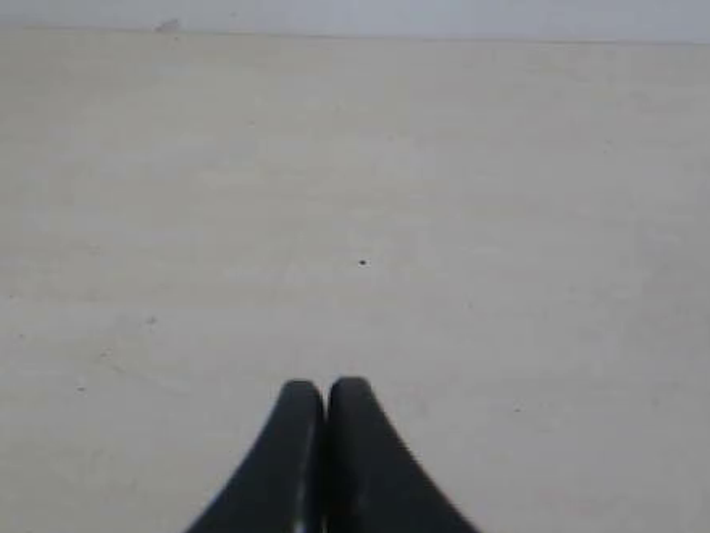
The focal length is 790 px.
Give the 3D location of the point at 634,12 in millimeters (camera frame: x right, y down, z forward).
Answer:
(230, -209, 656)

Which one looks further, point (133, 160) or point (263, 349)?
point (133, 160)

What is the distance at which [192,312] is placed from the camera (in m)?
0.41

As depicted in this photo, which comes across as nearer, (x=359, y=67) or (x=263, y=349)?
(x=263, y=349)

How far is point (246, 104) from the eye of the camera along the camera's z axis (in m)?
0.60

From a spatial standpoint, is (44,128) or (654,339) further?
(44,128)

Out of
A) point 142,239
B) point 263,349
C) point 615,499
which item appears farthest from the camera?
point 142,239

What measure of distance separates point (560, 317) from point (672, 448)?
8.5 cm

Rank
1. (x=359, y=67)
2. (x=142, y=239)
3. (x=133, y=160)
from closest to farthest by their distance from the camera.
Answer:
(x=142, y=239) < (x=133, y=160) < (x=359, y=67)

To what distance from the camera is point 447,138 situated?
0.56 meters

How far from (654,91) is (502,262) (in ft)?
0.86

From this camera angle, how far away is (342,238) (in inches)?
18.14

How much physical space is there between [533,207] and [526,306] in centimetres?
9.4

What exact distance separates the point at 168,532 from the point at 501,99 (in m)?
0.41

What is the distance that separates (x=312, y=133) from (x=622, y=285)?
0.24 m

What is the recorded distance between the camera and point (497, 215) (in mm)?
480

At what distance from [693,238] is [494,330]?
14.6cm

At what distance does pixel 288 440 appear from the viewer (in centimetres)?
9.6

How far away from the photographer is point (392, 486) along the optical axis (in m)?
0.09

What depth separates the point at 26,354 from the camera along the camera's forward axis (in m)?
0.39

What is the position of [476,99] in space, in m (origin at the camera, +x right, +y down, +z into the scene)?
(0.093, -0.128, 0.604)

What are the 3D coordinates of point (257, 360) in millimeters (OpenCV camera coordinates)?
(-47, 45, 382)

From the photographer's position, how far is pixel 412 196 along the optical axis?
497mm
